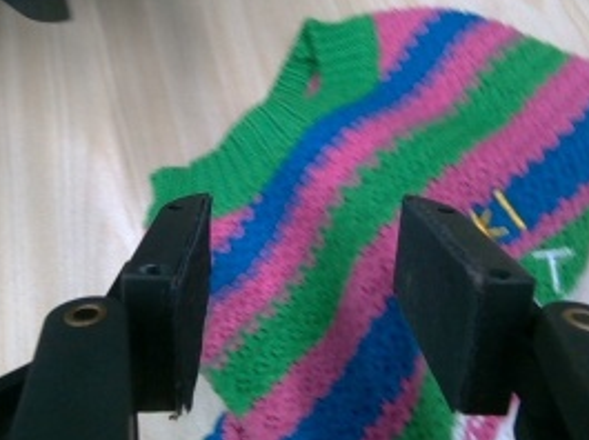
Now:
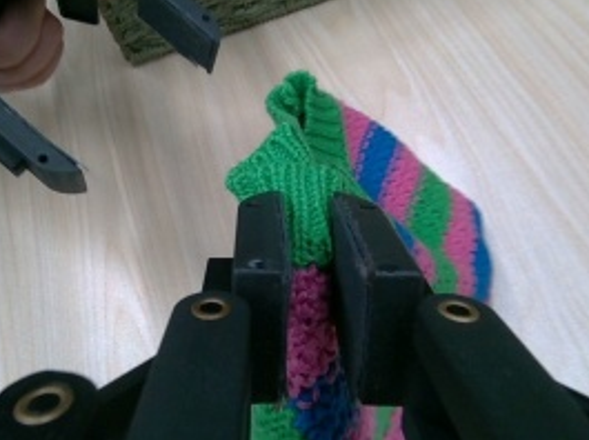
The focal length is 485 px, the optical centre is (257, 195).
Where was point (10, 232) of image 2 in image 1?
out of view
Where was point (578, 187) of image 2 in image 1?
out of view
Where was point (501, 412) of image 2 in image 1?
on the gripper
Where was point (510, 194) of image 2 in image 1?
out of view
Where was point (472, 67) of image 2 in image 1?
out of view
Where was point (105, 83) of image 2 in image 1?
out of view
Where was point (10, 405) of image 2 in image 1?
on the gripper
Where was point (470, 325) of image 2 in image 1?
on the gripper
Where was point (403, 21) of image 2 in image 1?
out of view
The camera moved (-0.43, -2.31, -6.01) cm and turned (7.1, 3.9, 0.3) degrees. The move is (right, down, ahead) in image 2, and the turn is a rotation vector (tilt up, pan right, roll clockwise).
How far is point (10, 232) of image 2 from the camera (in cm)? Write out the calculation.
In image 1: out of view, so can't triangulate
Depth: about 28.0 cm
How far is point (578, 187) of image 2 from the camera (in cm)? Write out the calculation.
In image 1: out of view, so can't triangulate
Depth: about 23.8 cm
